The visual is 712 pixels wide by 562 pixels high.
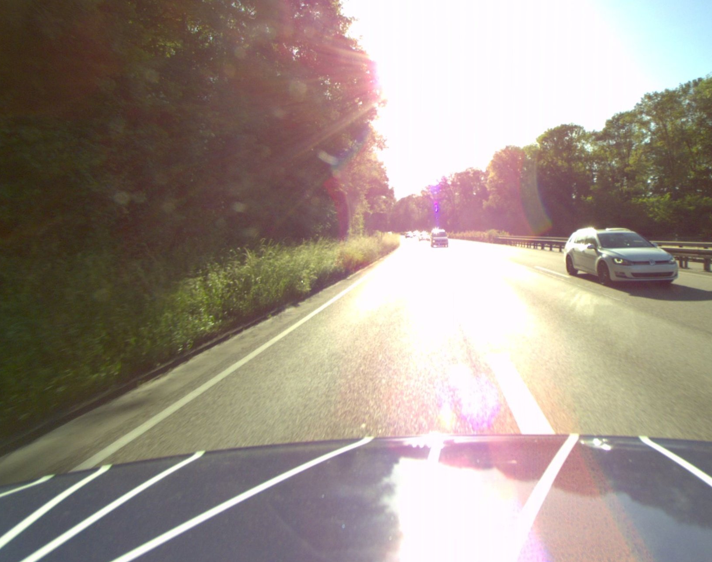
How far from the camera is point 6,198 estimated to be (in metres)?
7.94

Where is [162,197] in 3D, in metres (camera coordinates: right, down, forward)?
(-4.85, -2.26, 11.55)

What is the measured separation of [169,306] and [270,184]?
11.6m

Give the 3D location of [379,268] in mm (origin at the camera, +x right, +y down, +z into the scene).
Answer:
(1276, -591, 18821)

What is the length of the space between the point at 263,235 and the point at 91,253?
27.4 ft

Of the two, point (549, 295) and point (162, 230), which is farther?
point (162, 230)

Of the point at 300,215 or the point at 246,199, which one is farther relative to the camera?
the point at 300,215

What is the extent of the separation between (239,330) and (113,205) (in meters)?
4.28

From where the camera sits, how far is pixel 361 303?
9.95 meters

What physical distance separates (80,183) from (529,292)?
9.99 metres

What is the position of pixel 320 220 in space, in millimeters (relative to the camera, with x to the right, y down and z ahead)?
(-1896, -3706, 24676)

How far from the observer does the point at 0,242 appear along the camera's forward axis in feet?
30.2

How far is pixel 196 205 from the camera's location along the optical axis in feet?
41.6

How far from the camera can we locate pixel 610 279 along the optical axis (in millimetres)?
11124

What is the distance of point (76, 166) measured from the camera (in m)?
8.95

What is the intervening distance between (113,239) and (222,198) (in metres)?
4.37

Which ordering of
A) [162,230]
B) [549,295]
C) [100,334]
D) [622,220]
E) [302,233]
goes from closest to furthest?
[100,334] < [549,295] < [162,230] < [302,233] < [622,220]

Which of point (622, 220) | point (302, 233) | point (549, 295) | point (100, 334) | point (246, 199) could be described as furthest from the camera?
point (622, 220)

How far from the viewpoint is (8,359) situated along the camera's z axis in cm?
428

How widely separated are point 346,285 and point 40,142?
8068mm

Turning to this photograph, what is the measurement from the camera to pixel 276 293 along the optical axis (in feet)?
30.4

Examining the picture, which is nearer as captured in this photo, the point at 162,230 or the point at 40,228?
the point at 40,228

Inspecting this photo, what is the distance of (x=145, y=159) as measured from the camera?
1096 centimetres
